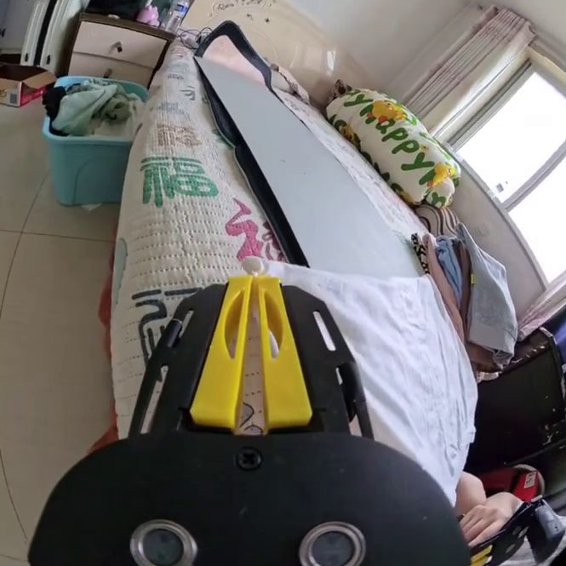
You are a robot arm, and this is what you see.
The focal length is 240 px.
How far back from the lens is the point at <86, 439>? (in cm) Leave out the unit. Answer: 33.6
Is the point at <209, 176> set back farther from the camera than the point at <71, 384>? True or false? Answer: false
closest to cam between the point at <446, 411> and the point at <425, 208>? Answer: point at <446, 411>
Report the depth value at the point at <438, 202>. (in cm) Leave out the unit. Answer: 135.9
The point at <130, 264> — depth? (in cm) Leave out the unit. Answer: 18.4
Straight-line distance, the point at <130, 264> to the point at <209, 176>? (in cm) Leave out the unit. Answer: 16.3
